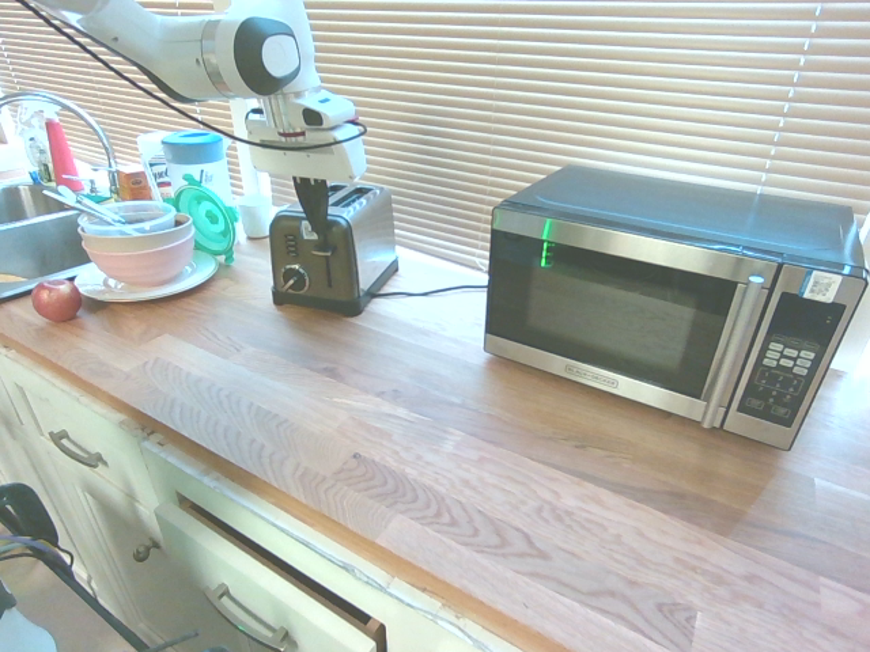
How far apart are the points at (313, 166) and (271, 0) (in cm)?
21.2
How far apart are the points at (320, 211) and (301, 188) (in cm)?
4.5
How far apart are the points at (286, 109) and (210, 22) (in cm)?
13.6
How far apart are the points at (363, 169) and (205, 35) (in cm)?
24.7
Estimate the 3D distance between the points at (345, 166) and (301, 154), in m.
0.08
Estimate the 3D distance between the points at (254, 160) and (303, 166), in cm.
9.9
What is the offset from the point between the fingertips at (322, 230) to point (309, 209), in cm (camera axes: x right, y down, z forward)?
-1.6, -2.8, -2.5
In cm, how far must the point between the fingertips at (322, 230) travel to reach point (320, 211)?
4.2
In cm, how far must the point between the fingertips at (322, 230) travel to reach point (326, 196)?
6.1
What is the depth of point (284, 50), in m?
0.65
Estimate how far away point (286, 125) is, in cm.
74.1
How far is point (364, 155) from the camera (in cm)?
76.9
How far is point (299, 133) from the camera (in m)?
0.76
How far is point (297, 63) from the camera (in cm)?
67.0
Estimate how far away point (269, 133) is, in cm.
79.4
